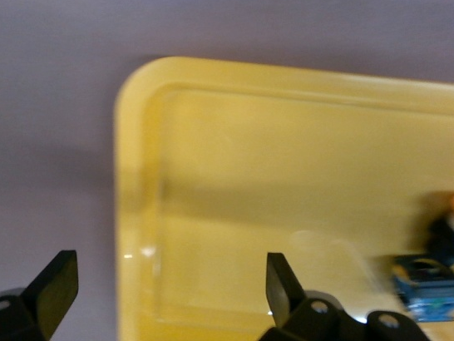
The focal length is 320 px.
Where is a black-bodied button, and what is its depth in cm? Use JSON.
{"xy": [431, 274], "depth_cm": 23.1}
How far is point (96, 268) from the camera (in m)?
0.271
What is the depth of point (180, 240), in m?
0.255
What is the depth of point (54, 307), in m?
0.125
